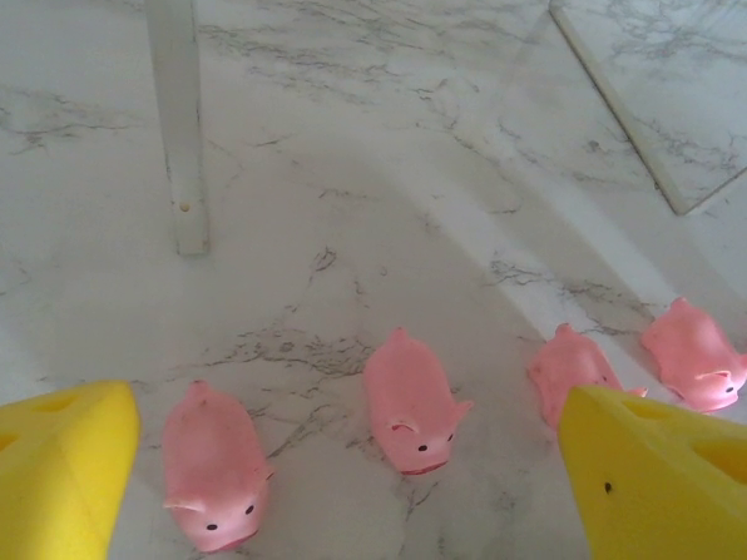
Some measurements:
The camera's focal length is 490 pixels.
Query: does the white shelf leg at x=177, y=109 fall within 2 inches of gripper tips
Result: no
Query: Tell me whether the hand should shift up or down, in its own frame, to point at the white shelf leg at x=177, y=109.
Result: up
